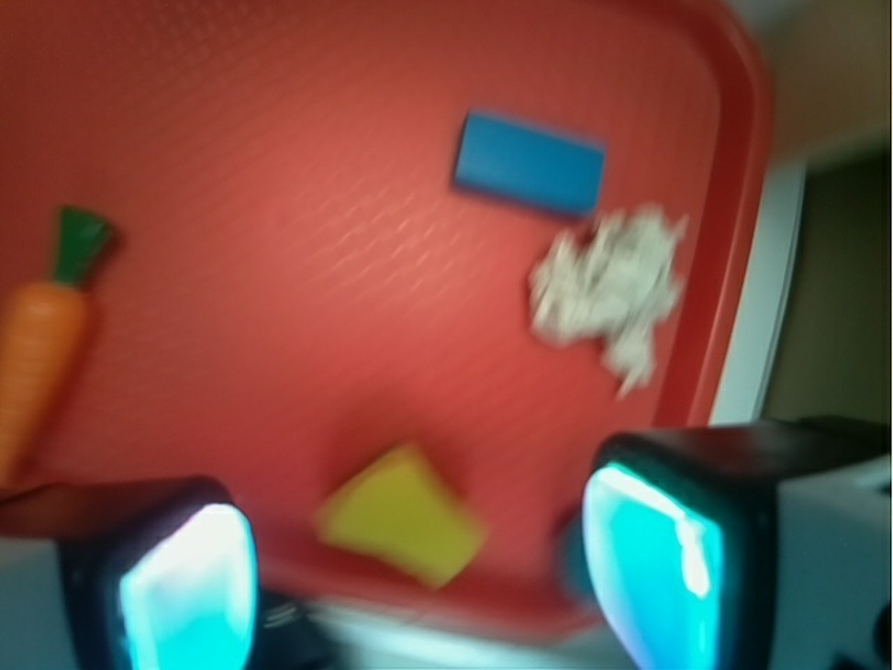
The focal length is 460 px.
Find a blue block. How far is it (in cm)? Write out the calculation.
Position in the image: (528, 164)
Opposite edges: (461, 145), (599, 183)
Apparent span = √((599 − 461)² + (183 − 145)²) = 143 px
Actual span ≈ 6.2 cm
Distance = focal length × actual span / apparent span = 460 × 6.2 / 143 = 19.9 cm
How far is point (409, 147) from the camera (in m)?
0.199
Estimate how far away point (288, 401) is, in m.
0.202
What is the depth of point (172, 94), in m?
0.191
